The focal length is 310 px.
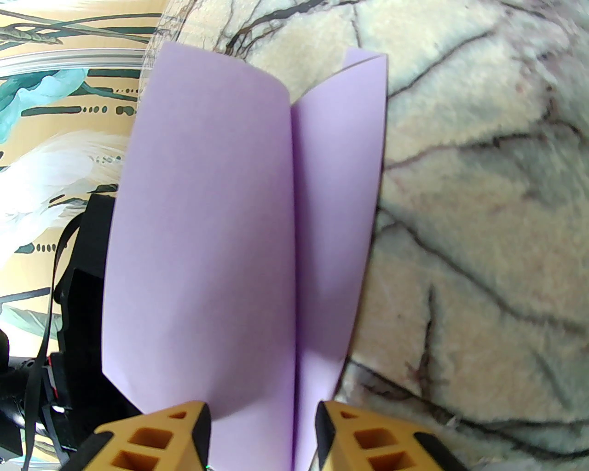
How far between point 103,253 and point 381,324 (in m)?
0.12

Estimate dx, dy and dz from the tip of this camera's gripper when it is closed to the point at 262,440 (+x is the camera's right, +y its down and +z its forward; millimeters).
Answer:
(-4, 30, 11)

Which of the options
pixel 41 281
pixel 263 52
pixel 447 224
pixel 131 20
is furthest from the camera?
pixel 41 281

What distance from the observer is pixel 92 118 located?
0.52 metres

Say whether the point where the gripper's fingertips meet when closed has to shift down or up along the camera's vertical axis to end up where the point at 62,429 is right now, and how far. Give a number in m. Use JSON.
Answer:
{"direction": "down", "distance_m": 0.028}

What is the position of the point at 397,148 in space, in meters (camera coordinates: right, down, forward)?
(0.034, -0.024, 0.074)

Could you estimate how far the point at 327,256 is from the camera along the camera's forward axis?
0.327 feet

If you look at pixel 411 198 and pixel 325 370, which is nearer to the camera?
pixel 411 198

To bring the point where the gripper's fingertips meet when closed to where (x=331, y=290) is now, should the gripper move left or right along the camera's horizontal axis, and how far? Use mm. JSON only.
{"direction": "right", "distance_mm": 19}

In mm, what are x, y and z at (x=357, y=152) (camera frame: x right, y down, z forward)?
(27, -25, 86)

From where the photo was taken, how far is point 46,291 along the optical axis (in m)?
0.51

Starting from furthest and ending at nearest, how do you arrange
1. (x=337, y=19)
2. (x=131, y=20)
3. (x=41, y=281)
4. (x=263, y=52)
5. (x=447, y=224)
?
(x=41, y=281)
(x=131, y=20)
(x=263, y=52)
(x=337, y=19)
(x=447, y=224)

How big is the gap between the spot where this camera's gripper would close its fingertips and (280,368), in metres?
0.01

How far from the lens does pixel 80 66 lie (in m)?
0.47

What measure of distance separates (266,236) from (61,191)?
23.10 inches

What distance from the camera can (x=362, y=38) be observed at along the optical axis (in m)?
0.08

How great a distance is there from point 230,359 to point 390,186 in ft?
0.23

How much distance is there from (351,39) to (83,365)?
0.16 m

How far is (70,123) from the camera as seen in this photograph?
49.7 cm

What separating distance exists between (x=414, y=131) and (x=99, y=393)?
150 millimetres

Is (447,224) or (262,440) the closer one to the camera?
(447,224)

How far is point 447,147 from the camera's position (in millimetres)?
61

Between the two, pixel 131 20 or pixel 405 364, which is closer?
pixel 405 364

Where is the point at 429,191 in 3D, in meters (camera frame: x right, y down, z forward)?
(0.040, -0.011, 0.067)

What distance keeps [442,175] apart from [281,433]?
10.8cm

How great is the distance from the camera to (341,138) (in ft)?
0.30

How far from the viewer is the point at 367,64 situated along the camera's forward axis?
7.7cm
